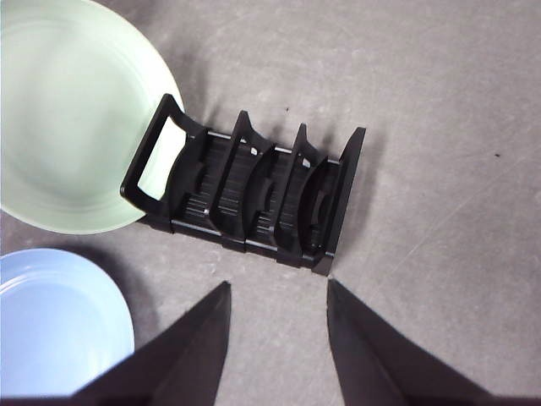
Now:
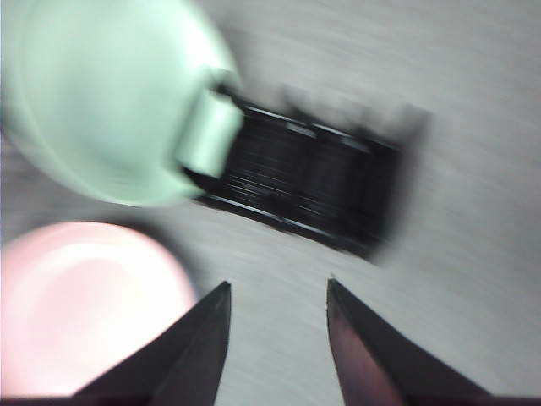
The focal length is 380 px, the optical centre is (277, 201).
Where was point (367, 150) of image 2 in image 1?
[312, 165]
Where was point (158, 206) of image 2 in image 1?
[106, 233]
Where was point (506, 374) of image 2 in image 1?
hidden
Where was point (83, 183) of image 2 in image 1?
[21, 214]
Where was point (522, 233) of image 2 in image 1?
[461, 237]
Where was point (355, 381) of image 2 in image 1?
on the gripper
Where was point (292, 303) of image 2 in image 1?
[247, 321]
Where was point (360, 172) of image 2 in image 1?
[307, 188]
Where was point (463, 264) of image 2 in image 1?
[409, 270]
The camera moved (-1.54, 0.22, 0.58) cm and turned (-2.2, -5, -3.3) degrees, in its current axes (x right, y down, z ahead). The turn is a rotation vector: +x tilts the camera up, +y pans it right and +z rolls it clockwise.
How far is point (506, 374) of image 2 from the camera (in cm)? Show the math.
Same point in image 1: hidden, so can't triangulate
Depth by eye: about 30.9 cm
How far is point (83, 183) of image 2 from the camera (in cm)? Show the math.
Same point in image 1: (21, 214)
Lens distortion: small
Without the rotation = (21, 214) rotated by (2.2, 5, 3.3) degrees = (67, 186)
Parallax in x = 67 - 83 = -16 px
Pixels from centre = 67 - 277 = -210 px
Depth = (focal length * move right - pixels from centre * move ahead) / parallax = (380 * (-1.54) - (-210) * 0.58) / (-16) = (-585.2 - (-121.8)) / (-16) = -463.4 / (-16) = 29.0 cm
